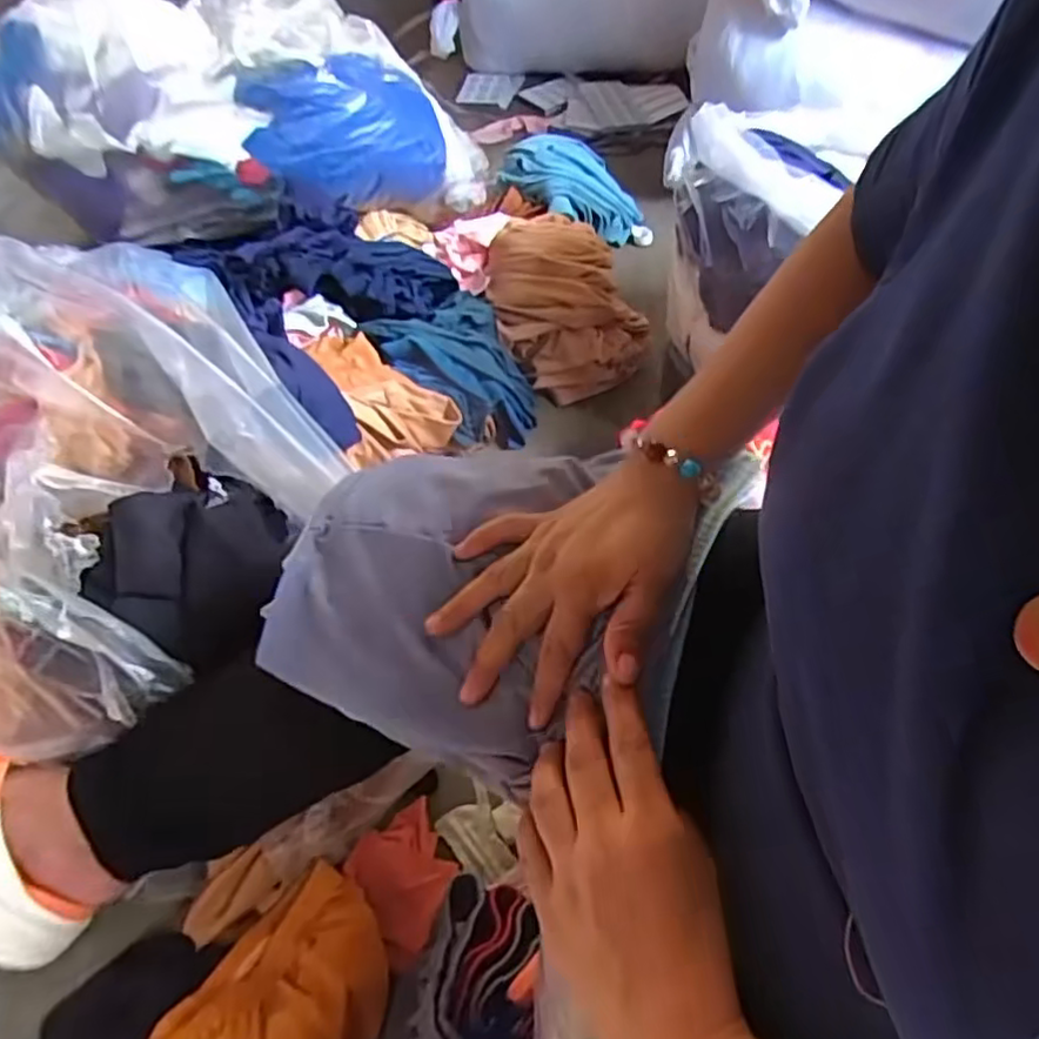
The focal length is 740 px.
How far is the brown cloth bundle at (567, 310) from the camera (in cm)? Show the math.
Endpoints: (519, 217), (604, 392)
Real size ≈ 25.9 cm
Size in the image = √((604 - 519)² + (392 - 217)²) = 195 px
Distance = focal length × real size / size in the image = 740 × 25.9 / 195 = 98.3 cm
